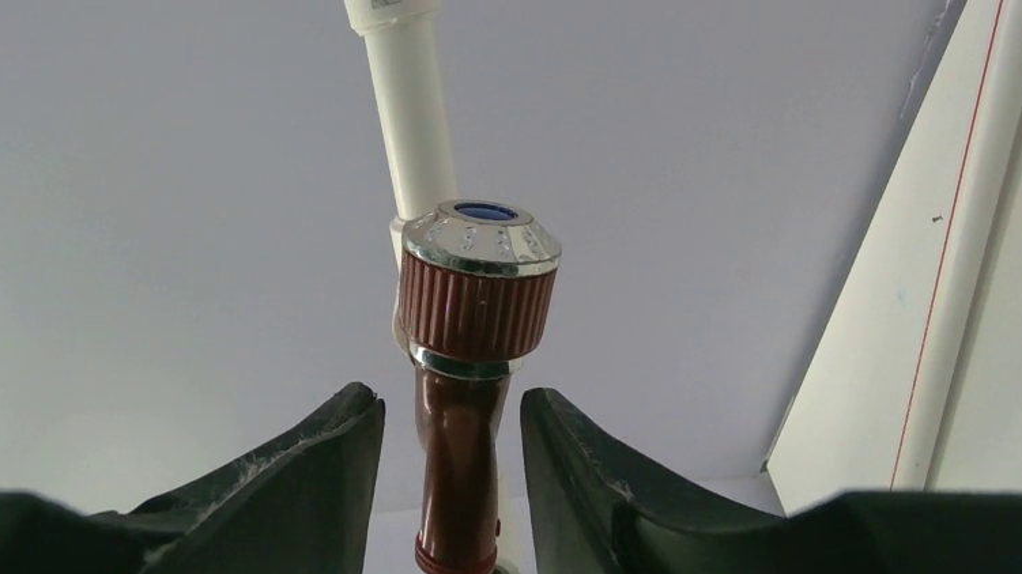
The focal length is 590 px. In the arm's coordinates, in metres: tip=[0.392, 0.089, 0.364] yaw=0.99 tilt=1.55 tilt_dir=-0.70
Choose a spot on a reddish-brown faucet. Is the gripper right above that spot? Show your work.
Reddish-brown faucet: pixel (483, 255)
Where the gripper would land: right of the picture
Offset right in the picture ≈ -0.049 m
Offset up in the picture ≈ 0.010 m
Picture right, in the arm's axes = (cos(yaw), sin(yaw)) = (cos(0.99), sin(0.99)) = (0.549, 0.836)
Picture up, in the arm's axes = (-sin(yaw), cos(yaw)) = (-0.836, 0.549)
Move = offset right * picture right + offset up * picture up = -0.049 * (0.549, 0.836) + 0.010 * (-0.836, 0.549) = (-0.035, -0.035) m
Target = tip + move = (0.392, 0.089) + (-0.035, -0.035) = (0.357, 0.054) m
Distance to move = sqrt((-0.035)^2 + (-0.035)^2) = 0.049 m
Lined up (within 0.02 m)? 0.049 >= 0.02, so no
